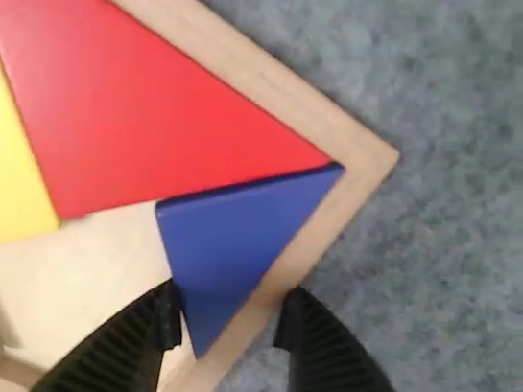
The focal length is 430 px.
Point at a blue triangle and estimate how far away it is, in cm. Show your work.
Position in the image: (235, 231)
Opposite edges: (182, 196), (271, 264)
Apparent size = sqrt((271 - 182)^2 + (264 - 196)^2) = 112 px
Physical size ≈ 3.1 cm
Depth = focal length * physical size / apparent size = 430 * 3.1 / 112 = 11.9 cm
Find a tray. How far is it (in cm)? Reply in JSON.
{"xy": [365, 161], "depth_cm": 11.2}
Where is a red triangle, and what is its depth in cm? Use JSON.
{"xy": [140, 115], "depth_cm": 10.6}
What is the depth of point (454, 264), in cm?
13.1
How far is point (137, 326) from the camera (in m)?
0.105
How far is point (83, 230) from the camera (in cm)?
12.2
